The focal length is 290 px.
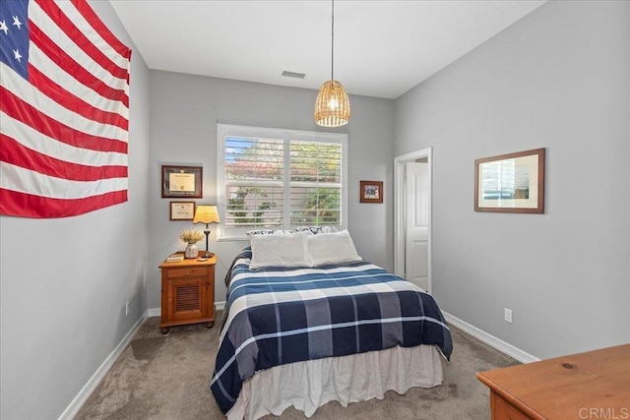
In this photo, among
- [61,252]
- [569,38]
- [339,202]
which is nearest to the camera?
[61,252]

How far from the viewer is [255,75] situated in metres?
3.74

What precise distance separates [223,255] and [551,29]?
3974mm

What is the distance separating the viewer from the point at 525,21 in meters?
2.57

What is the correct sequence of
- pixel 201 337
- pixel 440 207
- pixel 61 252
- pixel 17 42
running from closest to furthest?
pixel 17 42
pixel 61 252
pixel 201 337
pixel 440 207

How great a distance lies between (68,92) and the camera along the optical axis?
5.82ft

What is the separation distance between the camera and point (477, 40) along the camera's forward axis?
2.95 meters

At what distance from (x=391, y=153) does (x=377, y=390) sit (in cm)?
339

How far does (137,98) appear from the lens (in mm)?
3125

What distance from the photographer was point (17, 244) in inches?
56.3

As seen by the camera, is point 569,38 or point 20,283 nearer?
point 20,283

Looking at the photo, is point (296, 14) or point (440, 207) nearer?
point (296, 14)

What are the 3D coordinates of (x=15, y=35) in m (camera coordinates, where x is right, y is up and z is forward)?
(-1.37, 0.80, 1.35)

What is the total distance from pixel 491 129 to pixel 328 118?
170 cm

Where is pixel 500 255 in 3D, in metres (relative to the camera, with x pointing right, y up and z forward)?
(1.77, -0.43, 2.81)

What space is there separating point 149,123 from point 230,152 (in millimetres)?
995

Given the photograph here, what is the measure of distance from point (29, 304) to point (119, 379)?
1.14m

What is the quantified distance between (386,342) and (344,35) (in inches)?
109

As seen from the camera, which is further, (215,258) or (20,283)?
(215,258)

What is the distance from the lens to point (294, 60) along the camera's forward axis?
11.1 feet

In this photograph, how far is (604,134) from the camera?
2.04m

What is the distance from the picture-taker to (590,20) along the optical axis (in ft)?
6.94

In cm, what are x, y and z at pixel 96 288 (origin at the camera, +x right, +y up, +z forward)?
(-166, -60, 225)
